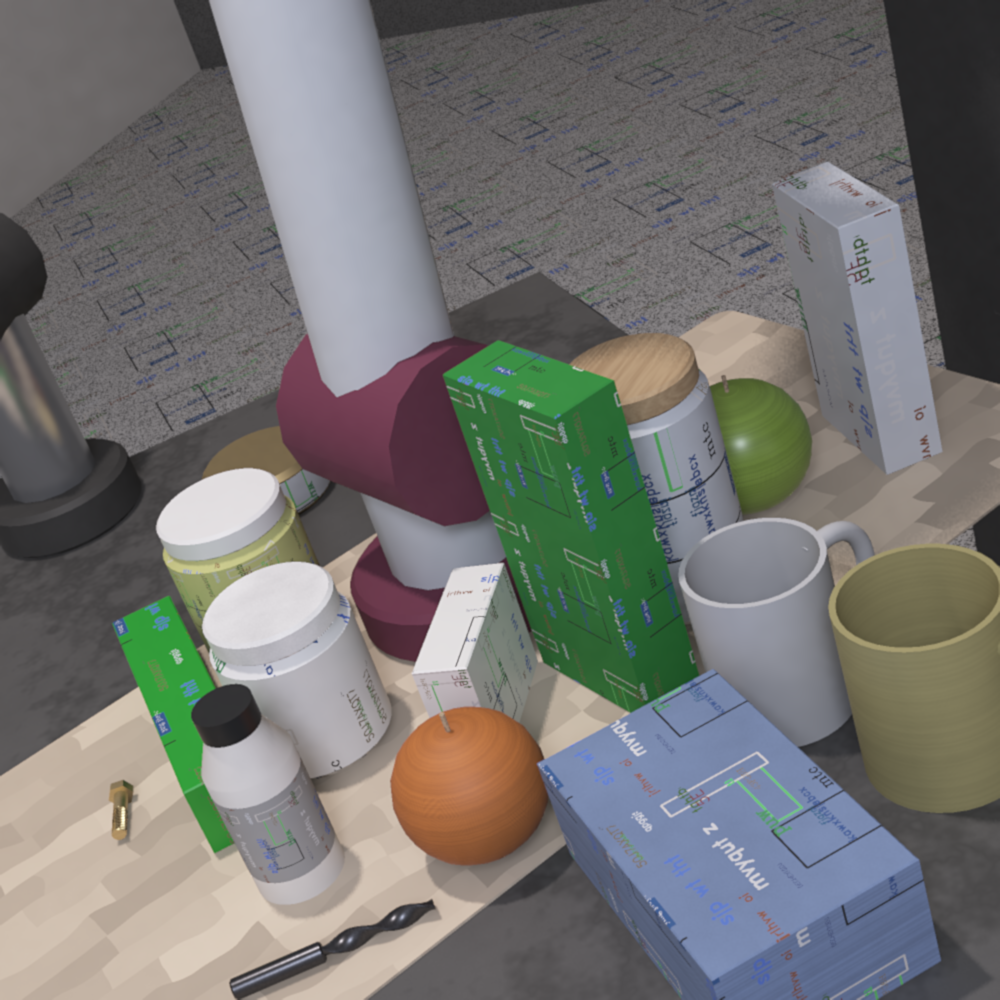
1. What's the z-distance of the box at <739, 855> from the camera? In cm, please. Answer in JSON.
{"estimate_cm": 67}
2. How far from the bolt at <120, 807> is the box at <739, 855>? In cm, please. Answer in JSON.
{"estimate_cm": 38}
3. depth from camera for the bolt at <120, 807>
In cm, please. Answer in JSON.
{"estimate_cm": 90}
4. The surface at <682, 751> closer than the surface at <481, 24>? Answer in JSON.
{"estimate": true}
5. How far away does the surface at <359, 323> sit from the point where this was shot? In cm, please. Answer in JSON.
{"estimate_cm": 86}
